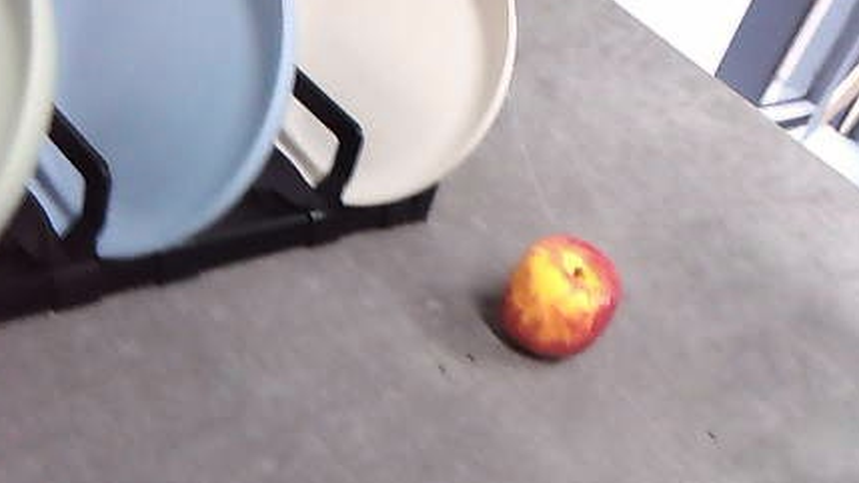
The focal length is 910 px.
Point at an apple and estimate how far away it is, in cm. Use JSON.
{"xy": [565, 287], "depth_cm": 54.4}
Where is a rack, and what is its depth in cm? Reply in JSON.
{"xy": [37, 269], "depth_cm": 44.8}
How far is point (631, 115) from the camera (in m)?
0.897
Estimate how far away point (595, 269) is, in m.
0.563
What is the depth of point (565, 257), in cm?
55.4
